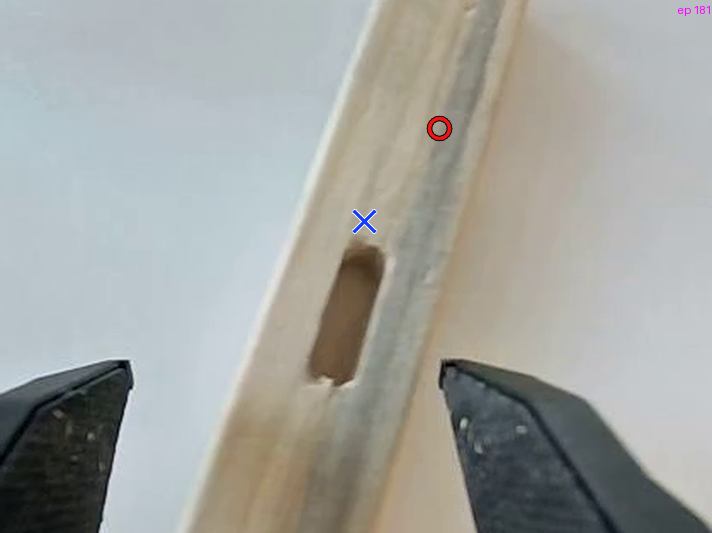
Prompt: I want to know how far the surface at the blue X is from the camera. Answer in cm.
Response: 11 centimetres.

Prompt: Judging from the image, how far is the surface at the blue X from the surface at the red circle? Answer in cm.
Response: 3 centimetres.

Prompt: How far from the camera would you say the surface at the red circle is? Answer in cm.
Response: 12 centimetres.

